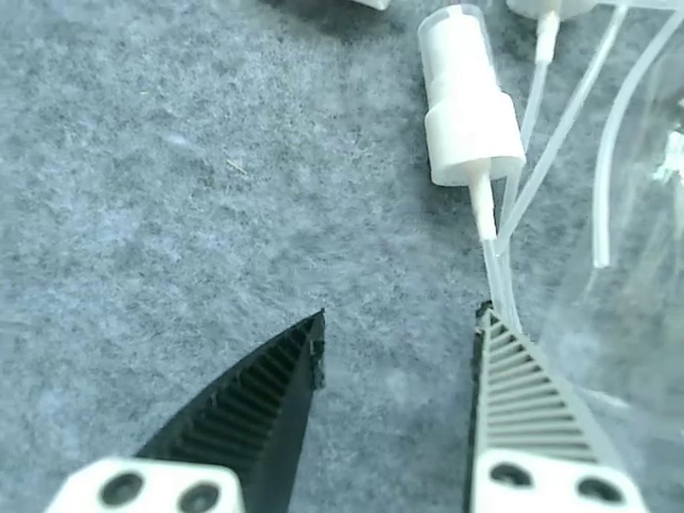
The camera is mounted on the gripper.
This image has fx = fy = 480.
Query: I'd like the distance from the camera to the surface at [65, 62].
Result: The depth is 142 mm.
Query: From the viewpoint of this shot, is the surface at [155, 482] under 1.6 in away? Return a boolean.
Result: false
